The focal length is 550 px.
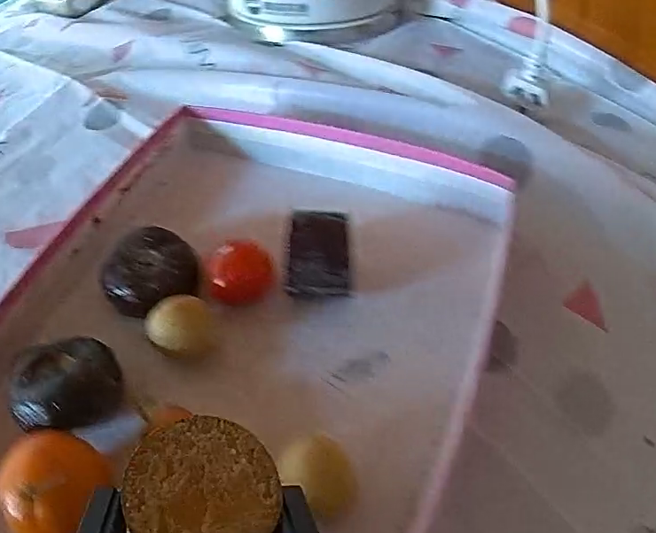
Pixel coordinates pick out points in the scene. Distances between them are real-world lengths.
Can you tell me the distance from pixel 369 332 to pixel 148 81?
0.27 m

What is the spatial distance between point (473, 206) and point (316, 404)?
13.1cm

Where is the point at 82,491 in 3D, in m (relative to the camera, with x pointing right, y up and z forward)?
(-0.076, -0.071, 0.149)

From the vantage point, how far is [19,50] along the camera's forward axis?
0.47 m

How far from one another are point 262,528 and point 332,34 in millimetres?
401

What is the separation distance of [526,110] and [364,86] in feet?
0.37

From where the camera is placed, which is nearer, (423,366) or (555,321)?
(423,366)

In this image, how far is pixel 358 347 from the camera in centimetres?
22.3

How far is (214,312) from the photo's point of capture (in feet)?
0.77

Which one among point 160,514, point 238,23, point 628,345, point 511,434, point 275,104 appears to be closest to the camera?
point 160,514

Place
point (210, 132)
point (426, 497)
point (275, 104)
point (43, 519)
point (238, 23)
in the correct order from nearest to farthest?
point (43, 519) → point (426, 497) → point (210, 132) → point (275, 104) → point (238, 23)

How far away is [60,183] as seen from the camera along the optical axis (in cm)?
30.7

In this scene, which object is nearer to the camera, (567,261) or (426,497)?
(426,497)

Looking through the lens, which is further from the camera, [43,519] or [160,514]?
[43,519]

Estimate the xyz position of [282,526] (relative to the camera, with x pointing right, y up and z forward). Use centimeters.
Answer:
(-0.7, -5.1, 9.9)

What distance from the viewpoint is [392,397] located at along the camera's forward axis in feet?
0.68

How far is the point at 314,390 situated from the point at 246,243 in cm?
6.7

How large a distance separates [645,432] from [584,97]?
0.882 feet

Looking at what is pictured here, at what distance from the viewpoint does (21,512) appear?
139 millimetres

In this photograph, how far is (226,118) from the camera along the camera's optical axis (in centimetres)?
29.7

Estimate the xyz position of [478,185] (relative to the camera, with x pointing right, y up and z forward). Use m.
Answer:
(0.075, 0.041, 0.263)

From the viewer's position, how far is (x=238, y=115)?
0.30m

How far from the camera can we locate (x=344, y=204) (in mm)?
280
